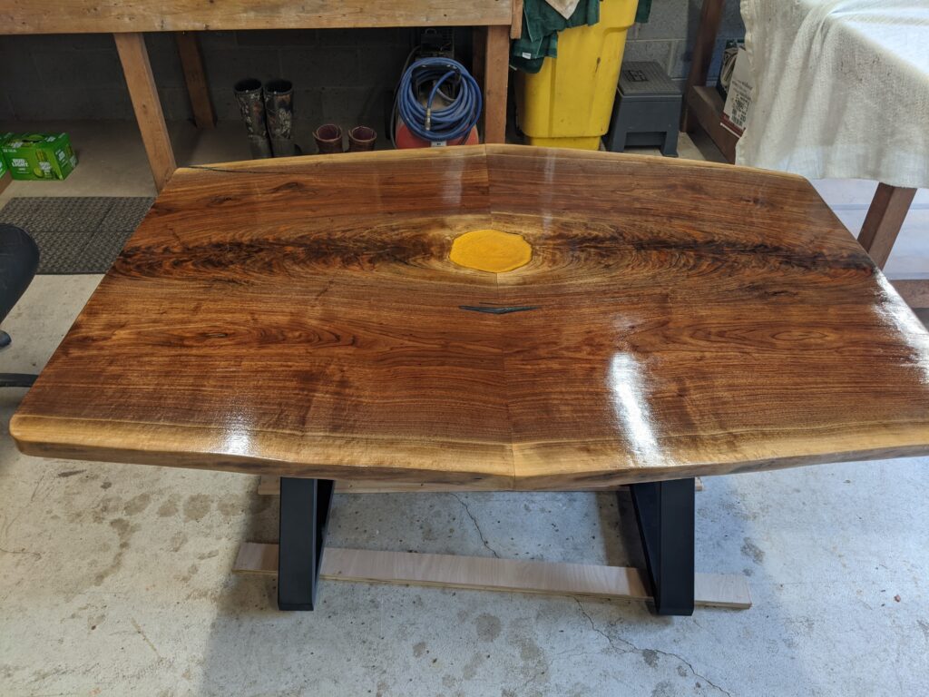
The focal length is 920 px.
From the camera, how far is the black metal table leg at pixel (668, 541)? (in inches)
It's roughly 105.1 inches from the lens.
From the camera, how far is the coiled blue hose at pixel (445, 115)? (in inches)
It's roughly 159.7 inches from the lens.
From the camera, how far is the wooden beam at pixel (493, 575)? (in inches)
It's roughly 108.4 inches from the lens.
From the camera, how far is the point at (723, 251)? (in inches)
It's roughly 98.3 inches from the lens.
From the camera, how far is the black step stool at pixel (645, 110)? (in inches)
It's roughly 173.0 inches from the lens.
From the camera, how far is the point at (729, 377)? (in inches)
It's roughly 86.6 inches from the lens.
